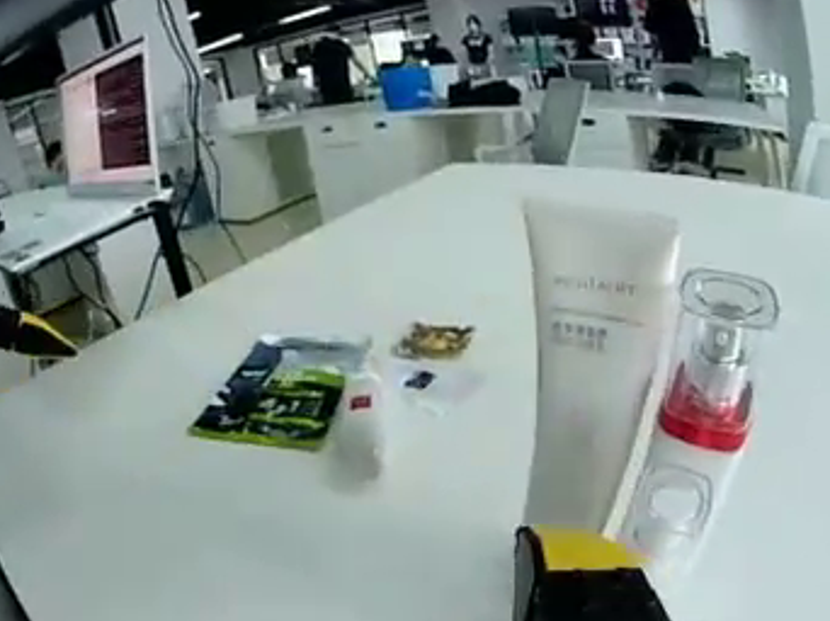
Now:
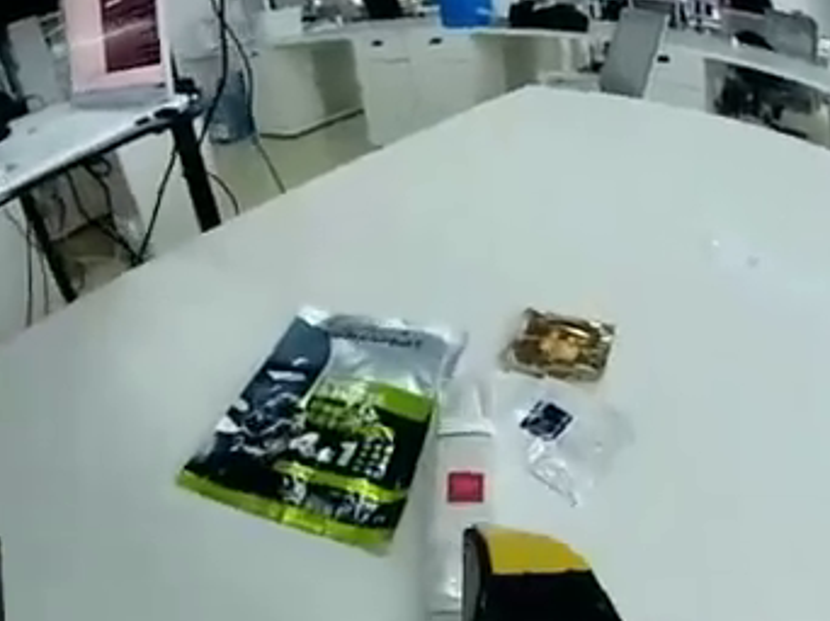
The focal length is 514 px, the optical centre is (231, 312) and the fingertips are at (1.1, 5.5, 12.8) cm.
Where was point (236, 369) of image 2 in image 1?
[218, 373]
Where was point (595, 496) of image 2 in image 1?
[451, 416]
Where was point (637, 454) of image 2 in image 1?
[487, 395]
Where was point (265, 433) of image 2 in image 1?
[240, 403]
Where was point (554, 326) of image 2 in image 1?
[433, 331]
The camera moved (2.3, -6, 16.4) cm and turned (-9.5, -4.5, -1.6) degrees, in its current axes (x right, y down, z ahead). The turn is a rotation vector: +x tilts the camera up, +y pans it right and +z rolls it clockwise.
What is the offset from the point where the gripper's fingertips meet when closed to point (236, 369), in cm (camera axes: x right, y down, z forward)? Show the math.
Match in image 1: (218, 373)
Lens distortion: small
Corrected for the turn = (218, 373) rotated by (9.5, 4.5, 1.6) degrees = (258, 288)
Disparity in y = 288 - 369 = -81 px
Pixels from centre = 288 - 312 = -24 px
Depth = (focal length * move down - pixels from centre * move ahead) / disparity = (514 * (-6) - (-24) * 16.4) / (-81) = (-3084 - (-393.6)) / (-81) = -2690.4 / (-81) = 33.2 cm
Right of the camera = (x - centre x) * depth / focal length = (236 - 231) * 33.2 / 514 = 0.3 cm
Down from the camera = (y - centre y) * depth / focal length = (369 - 312) * 33.2 / 514 = 3.7 cm
From the fingertips = (right, down, depth) - fingertips = (0.3, 3.7, 33.2) - (1.1, 5.5, 12.8) = (-0.8, -1.8, 20.4) cm
Would the fingertips close on that exact spot? no
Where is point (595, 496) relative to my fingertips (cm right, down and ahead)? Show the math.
Match in image 1: (451, 416)
Lens distortion: too large to triangulate
Depth by eye ≈ 17.7 cm
Right of the camera ≈ 16.4 cm
Down from the camera ≈ 8.3 cm
From the fingertips = (right, down, depth) - fingertips = (16.4, 8.3, 17.7) - (1.1, 5.5, 12.8) = (15.3, 2.8, 4.9) cm
Would the fingertips close on that exact spot? no
